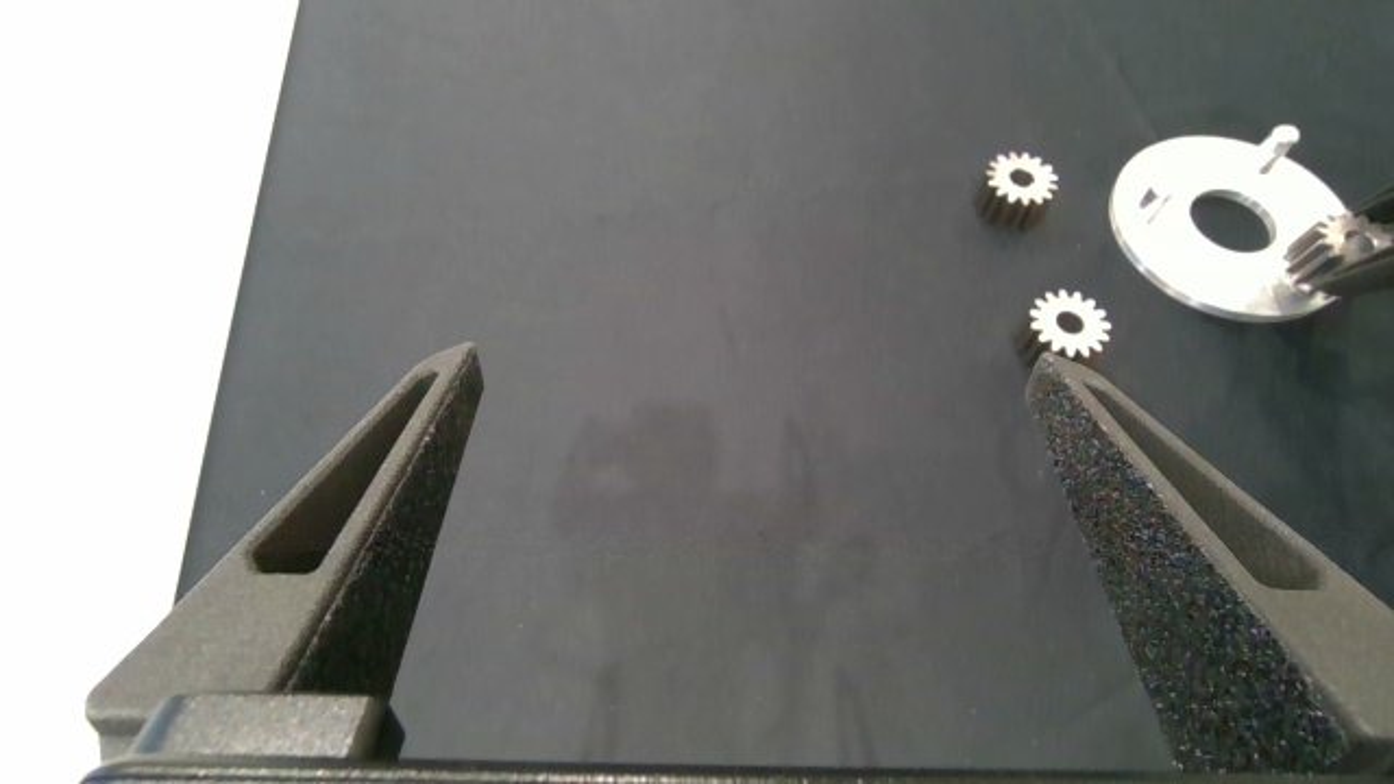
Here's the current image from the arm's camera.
How wide must the gripper open to fit around the gear near 1013,197?
[A] 1.8 centimeters [B] 8.2 centimeters [C] 17.8 centimeters [D] 3.8 centimeters
-> [D] 3.8 centimeters
I want to know how far the gear near 1013,197 is from the camera.
[A] 170.4 centimeters [B] 41.9 centimeters [C] 343.7 centimeters [D] 84.5 centimeters
-> [B] 41.9 centimeters
